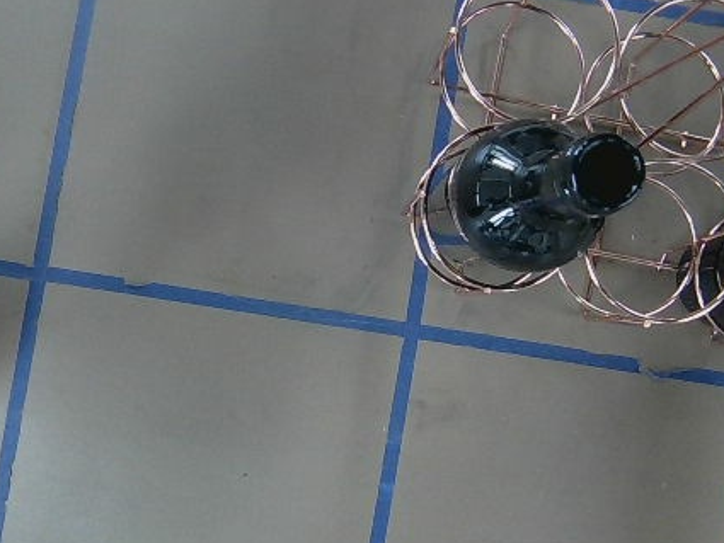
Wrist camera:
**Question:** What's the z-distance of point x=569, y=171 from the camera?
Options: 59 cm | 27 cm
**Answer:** 27 cm

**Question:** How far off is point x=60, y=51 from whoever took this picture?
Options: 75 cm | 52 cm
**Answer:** 52 cm

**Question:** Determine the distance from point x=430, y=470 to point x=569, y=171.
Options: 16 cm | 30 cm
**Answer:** 30 cm

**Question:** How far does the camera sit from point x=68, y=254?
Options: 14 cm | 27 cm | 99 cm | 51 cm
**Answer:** 51 cm

